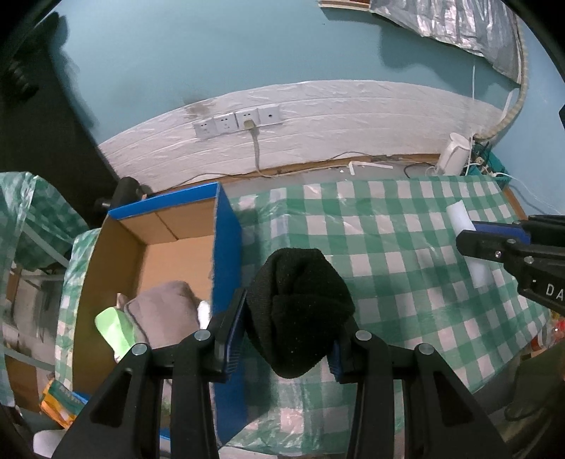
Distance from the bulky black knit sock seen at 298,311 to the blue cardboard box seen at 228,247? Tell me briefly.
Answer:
0.196 meters or so.
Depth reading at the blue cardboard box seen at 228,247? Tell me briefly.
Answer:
Estimated at 0.263 meters.
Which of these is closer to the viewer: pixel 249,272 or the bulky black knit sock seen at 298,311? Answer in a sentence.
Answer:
The nearer one is the bulky black knit sock seen at 298,311.
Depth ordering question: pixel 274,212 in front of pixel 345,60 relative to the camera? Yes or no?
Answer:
Yes
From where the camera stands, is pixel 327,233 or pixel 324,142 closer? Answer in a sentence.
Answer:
Pixel 327,233 is closer to the camera.
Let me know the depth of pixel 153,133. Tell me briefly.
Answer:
Close to 0.697 meters.
